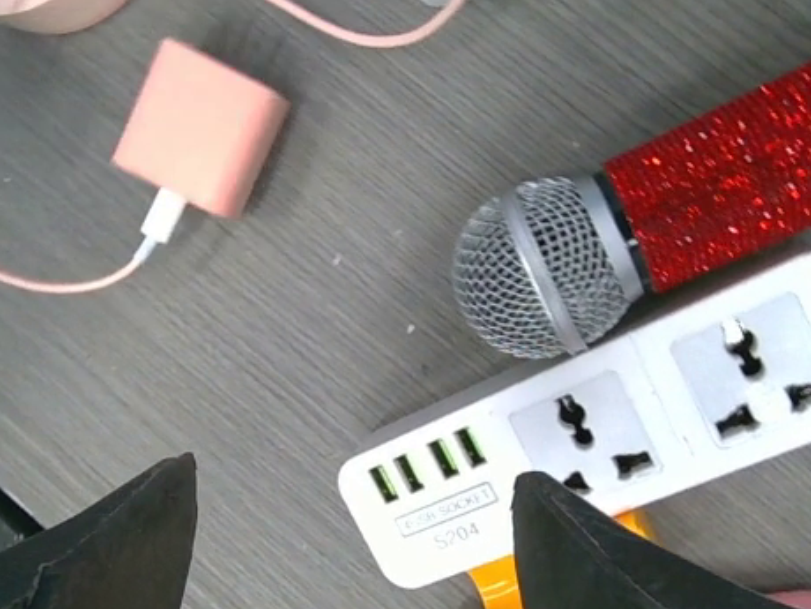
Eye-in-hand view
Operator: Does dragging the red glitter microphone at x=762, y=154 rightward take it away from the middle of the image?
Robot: yes
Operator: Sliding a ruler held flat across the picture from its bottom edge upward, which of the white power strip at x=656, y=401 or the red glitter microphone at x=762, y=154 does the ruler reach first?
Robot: the white power strip
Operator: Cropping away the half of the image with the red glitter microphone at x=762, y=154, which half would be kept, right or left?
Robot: left
